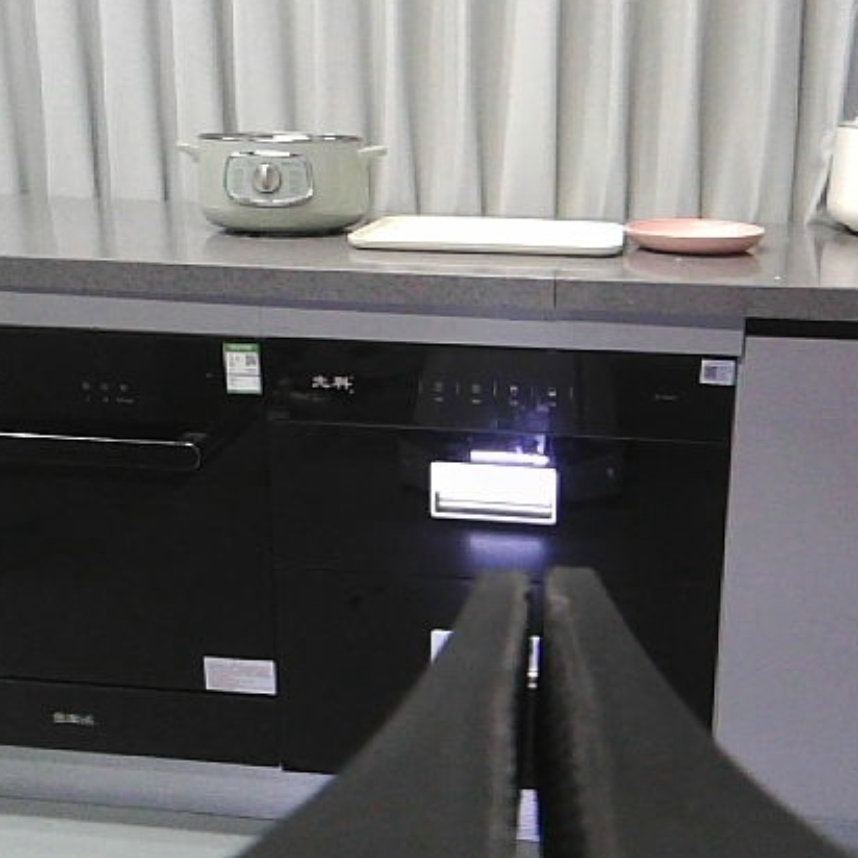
Q: How wide is the pot near x=263, y=182 from the gripper's point of view? Use metres.
A: 0.14
Q: real length of the pot near x=263, y=182? Use metres.
A: 0.25
Q: Range to the pot near x=263, y=182? Use metres.
A: 1.50
Q: Estimate the distance that separates the pot near x=263, y=182 and the pink plate near x=657, y=234. Use metres.
A: 0.57
